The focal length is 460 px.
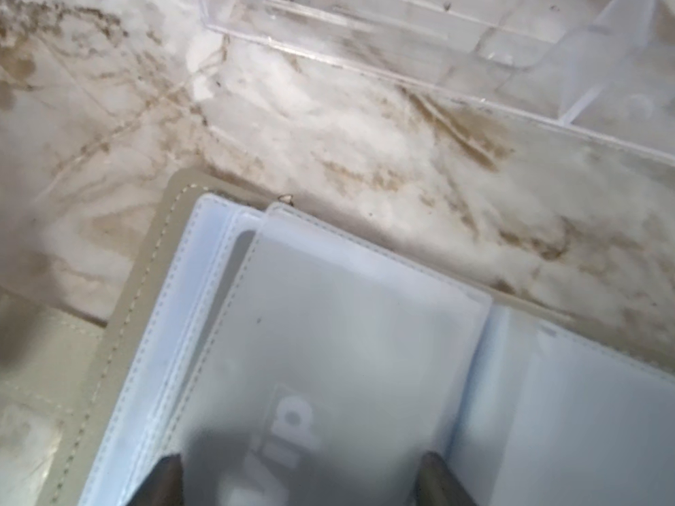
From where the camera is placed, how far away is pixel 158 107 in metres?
0.116

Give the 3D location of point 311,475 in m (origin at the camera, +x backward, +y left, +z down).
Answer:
(-0.102, 0.006, 0.044)

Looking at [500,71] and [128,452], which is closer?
[128,452]

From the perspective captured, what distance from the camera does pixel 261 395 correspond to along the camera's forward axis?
0.338 ft

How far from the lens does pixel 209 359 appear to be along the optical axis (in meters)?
0.103

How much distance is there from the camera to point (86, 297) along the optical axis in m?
0.110

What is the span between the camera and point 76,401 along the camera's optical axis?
0.341 feet

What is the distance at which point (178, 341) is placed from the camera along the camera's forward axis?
0.341 ft

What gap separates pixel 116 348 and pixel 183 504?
3.6cm

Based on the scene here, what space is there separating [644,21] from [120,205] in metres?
0.147

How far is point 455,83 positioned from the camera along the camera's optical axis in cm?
12.1

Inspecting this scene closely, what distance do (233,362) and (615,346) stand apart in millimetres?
91

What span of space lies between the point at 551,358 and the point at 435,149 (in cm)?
5.3

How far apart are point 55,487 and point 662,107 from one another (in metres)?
0.172

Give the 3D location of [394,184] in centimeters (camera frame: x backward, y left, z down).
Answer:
(-11.8, -1.4, -1.7)

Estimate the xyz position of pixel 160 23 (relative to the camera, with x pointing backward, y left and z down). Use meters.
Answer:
(-0.118, 0.049, -0.059)

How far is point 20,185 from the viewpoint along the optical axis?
11.1cm

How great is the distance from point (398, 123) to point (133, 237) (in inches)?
2.89

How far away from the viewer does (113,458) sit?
0.100 meters
